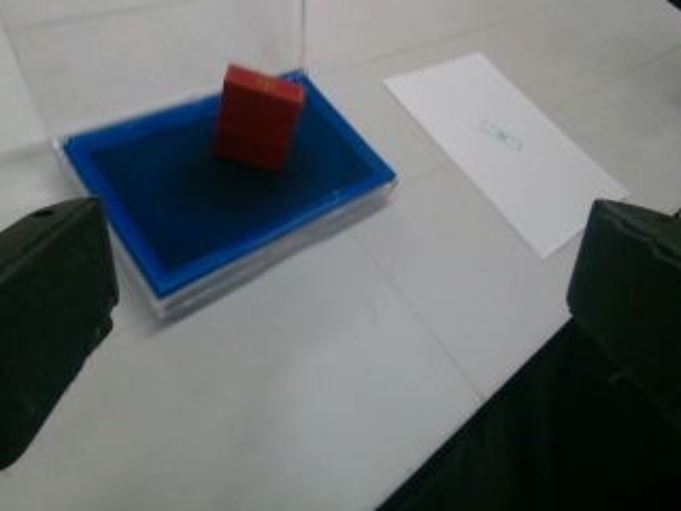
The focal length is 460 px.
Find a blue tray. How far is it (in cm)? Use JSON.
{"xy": [198, 207], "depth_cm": 19.5}
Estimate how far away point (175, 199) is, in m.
0.195
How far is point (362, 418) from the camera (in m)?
0.184
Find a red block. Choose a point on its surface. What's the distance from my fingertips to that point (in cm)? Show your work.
Where the fingertips would meet: at (331, 235), depth ~ 10.8 cm
Red block: at (262, 105), depth ~ 18.5 cm
Ahead = object depth - fingertip depth = 18.5 - 10.8 = 7.7 cm
Right of the fingertips ~ -2.4 cm
Down from the fingertips ~ -5.6 cm
Total distance = sqrt(ahead**2 + right**2 + down**2) = sqrt(7.7**2 + (-2.4)**2 + (-5.6)**2) = 9.8 cm
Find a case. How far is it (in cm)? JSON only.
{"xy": [124, 60], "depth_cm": 24.6}
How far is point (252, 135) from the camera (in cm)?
19.8
